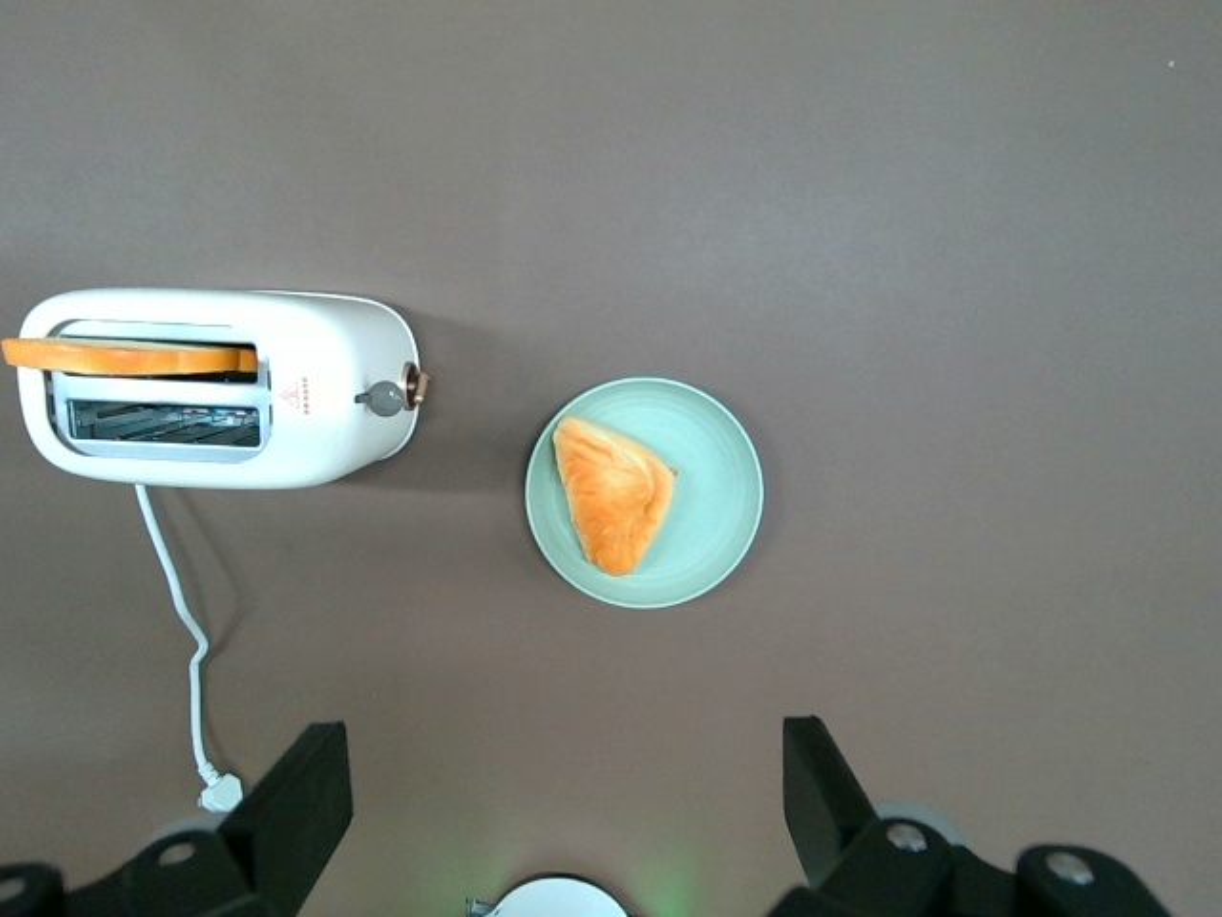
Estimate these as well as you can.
Question: In terms of distance to the camera, which is greater: the toaster button seen at (386, 400) or the plate seen at (716, 488)?
Answer: plate

Question: Measure the width of the plate seen at (716, 488) from the image. [cm] Leave out the unit.
Answer: 20.1

